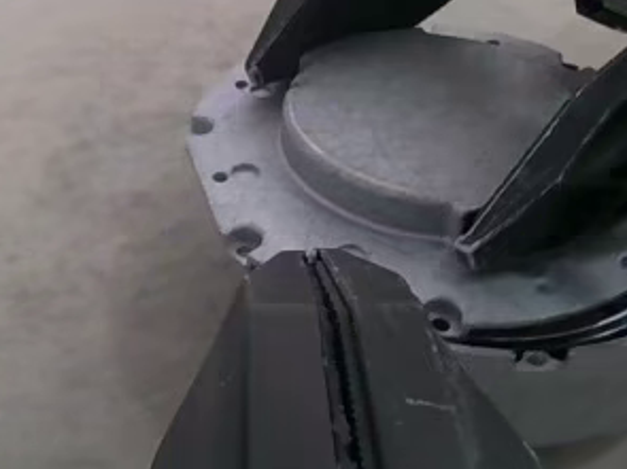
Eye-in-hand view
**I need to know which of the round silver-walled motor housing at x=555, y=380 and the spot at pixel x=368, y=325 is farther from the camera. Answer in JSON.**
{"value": "round silver-walled motor housing at x=555, y=380"}

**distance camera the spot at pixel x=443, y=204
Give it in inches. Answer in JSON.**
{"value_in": 5.4}

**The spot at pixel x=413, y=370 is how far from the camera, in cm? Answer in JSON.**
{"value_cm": 7.1}

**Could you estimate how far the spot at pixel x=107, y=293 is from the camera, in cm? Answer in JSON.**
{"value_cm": 16.8}

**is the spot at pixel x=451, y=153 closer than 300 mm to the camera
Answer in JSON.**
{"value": true}

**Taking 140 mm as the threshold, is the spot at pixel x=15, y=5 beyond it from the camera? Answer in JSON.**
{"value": true}

